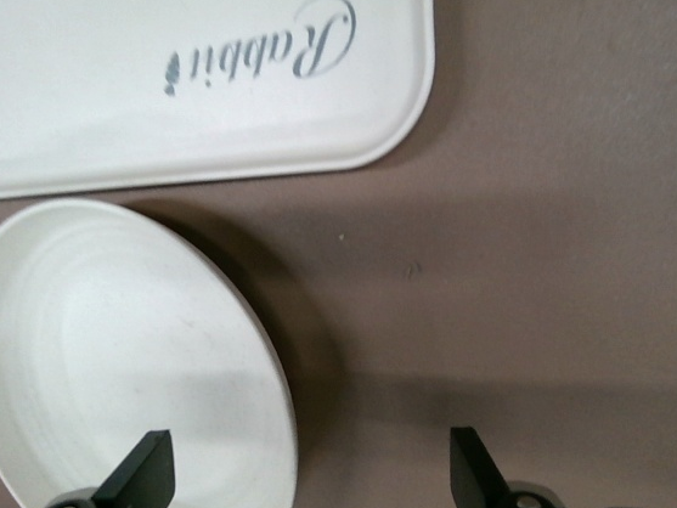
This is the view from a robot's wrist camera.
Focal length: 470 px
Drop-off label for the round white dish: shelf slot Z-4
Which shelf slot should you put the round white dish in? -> Slot Z-4
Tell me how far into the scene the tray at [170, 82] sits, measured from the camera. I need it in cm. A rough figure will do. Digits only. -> 20
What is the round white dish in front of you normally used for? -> It is normally used for holding or serving food.
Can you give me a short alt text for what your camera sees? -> Two black gripper fingers above a brown surface with a round white dish and a white tray with dark lettering.
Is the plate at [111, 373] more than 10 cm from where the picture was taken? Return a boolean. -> true
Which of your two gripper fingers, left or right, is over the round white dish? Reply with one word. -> Left
